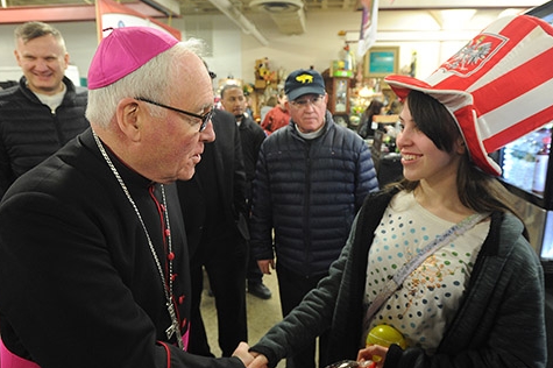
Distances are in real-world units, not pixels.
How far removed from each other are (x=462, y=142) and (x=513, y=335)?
54 cm

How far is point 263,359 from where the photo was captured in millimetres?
1152

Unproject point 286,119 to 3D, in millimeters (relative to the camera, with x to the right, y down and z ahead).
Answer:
(143, -867, 5118)

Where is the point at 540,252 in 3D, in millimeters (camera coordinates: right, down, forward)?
(1330, 343, 1879)

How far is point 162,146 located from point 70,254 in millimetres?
321

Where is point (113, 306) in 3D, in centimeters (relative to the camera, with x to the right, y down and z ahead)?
(-34, 26, 81)

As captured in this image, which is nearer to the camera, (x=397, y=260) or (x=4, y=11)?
(x=397, y=260)

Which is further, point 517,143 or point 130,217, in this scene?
point 517,143

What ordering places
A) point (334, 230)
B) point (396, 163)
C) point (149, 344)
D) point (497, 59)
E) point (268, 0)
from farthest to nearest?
point (268, 0), point (396, 163), point (334, 230), point (497, 59), point (149, 344)

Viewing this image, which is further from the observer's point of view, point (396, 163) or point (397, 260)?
point (396, 163)

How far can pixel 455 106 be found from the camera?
1.04 metres

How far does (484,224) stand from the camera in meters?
1.10

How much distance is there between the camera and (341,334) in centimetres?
129

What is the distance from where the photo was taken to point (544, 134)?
6.78ft

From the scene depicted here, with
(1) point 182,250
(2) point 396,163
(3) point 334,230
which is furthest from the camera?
(2) point 396,163

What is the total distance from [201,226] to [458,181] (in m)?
1.34

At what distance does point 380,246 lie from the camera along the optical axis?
1.23m

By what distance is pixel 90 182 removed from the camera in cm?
88

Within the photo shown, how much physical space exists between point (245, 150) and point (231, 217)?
1.41 m

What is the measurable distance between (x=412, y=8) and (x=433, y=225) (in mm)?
5808

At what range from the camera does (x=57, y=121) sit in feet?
7.64

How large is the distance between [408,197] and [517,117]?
408 millimetres

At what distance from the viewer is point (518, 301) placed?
967 millimetres
